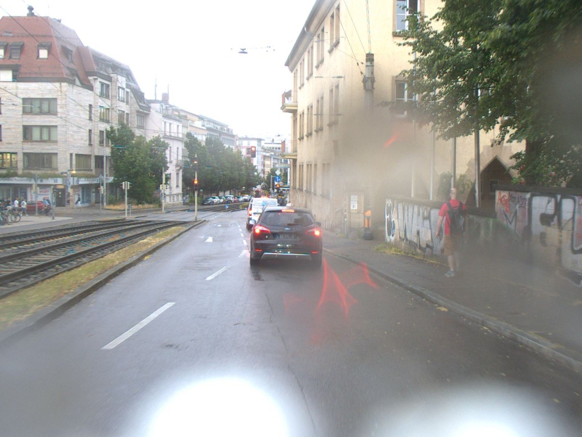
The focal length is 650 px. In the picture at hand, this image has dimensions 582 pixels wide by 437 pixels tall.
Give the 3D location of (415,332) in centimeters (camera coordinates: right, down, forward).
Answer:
(167, 146, 869)

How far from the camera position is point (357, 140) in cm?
3055

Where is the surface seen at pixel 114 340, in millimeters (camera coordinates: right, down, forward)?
(-2073, 1370, 7719)

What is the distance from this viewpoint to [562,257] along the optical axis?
416 inches

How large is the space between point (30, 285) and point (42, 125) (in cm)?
7251

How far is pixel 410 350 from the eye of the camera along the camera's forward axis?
7361mm

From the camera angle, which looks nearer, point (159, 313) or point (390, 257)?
point (159, 313)

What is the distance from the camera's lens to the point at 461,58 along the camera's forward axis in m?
13.2

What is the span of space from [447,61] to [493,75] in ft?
3.46

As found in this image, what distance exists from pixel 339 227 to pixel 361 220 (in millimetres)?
5331

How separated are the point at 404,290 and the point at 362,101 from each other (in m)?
19.2

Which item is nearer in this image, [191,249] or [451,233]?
[451,233]

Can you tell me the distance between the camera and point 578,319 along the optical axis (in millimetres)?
8917

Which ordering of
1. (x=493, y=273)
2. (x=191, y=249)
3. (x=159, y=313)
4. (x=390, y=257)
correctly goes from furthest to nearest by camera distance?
(x=191, y=249) > (x=390, y=257) > (x=493, y=273) > (x=159, y=313)

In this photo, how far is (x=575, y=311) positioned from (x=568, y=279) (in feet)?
3.69

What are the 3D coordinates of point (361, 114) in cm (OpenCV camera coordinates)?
(335, -473, 3076)

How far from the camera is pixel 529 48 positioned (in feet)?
29.5

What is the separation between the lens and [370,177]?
29911mm

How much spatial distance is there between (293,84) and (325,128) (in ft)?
70.3

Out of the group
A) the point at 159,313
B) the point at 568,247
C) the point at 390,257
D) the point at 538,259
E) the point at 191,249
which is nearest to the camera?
the point at 159,313

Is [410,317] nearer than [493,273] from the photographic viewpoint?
Yes

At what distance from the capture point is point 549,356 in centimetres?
701

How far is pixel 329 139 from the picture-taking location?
3585 centimetres
